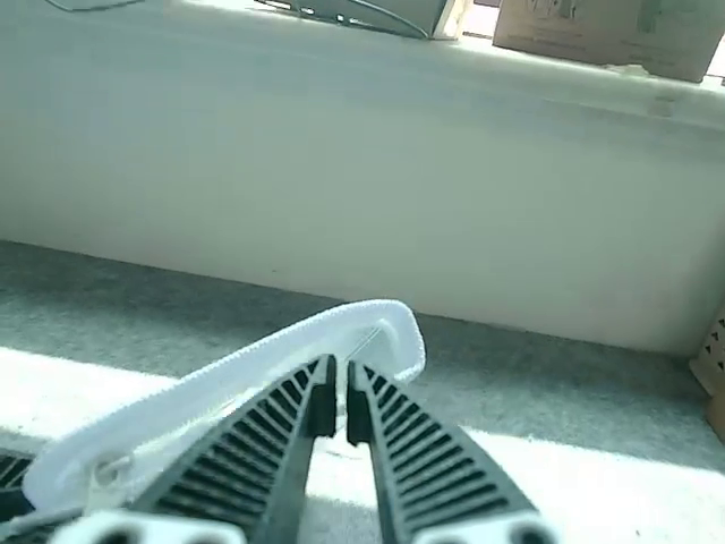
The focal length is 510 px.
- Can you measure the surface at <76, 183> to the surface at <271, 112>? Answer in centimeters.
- 22.0 cm
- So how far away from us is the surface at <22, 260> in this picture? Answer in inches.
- 20.6 in
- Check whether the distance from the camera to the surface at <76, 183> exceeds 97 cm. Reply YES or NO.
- NO
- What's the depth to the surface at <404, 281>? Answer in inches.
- 21.1 in
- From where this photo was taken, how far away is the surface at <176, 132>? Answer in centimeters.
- 48.2 cm
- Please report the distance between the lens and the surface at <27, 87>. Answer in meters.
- 0.477 m
